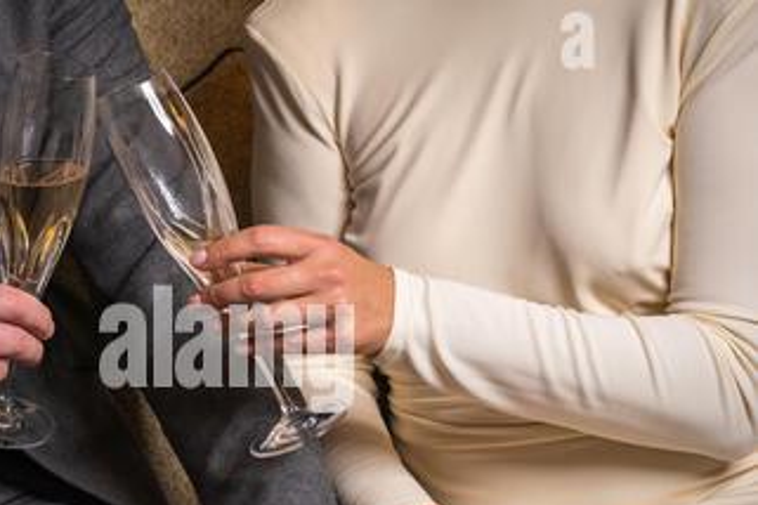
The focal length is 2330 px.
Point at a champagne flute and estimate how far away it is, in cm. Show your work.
Position in the image: (36, 213)
Edge pixels: (3, 444), (55, 57)
Size in the image = sqrt((55 - 3)^2 + (444 - 57)^2) = 390 px
Actual size: about 23.0 cm
Distance from the camera = focal length * actual size / size in the image = 2330 * 23.0 / 390 = 137.4 cm
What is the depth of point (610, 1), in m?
1.513
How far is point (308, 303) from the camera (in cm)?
137.4
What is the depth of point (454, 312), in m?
1.444
